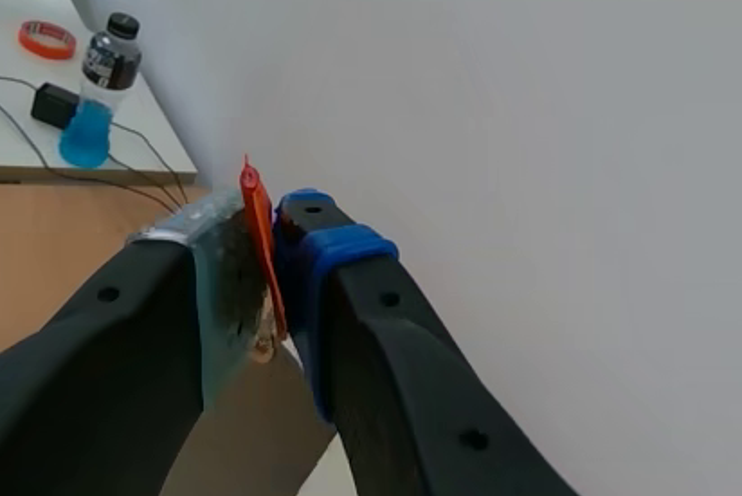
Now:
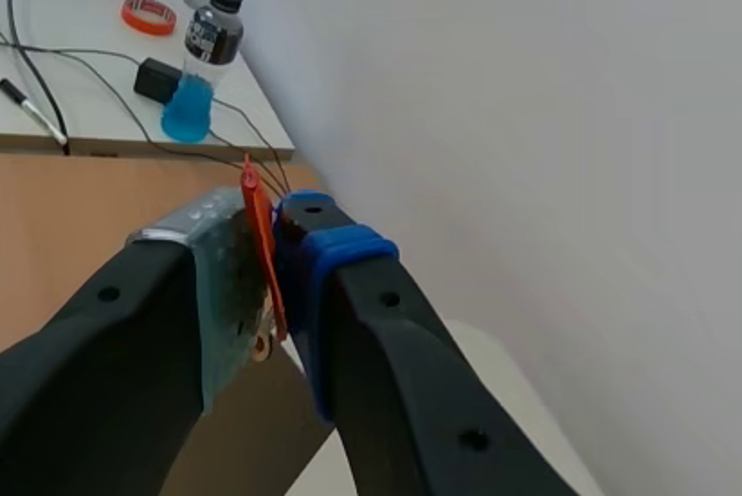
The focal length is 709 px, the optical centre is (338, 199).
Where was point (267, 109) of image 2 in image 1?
[169, 133]
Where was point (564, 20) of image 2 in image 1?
[445, 48]
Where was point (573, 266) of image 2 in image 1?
[459, 279]
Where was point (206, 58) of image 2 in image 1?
[103, 84]
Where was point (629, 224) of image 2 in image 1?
[507, 238]
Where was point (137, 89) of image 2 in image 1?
[34, 114]
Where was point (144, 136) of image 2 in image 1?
[41, 162]
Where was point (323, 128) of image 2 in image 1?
[224, 151]
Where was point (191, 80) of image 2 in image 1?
[90, 105]
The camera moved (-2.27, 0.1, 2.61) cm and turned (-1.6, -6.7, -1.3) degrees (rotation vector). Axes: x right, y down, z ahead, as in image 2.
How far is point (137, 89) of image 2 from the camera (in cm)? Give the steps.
Same point in image 1: (34, 114)
Lens distortion: small
Without the rotation = (34, 114) rotated by (1.6, 6.7, 1.3) degrees = (129, 92)
Disparity in x = 129 − 137 = -8 px, too small to triangulate
Depth ≈ 104.4 cm
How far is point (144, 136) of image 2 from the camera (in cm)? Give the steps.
Same point in image 1: (41, 162)
Lens distortion: small
Without the rotation = (41, 162) rotated by (1.6, 6.7, 1.3) degrees = (135, 138)
Disparity in x = 135 − 144 = -9 px, too small to triangulate
Depth ≈ 97.7 cm
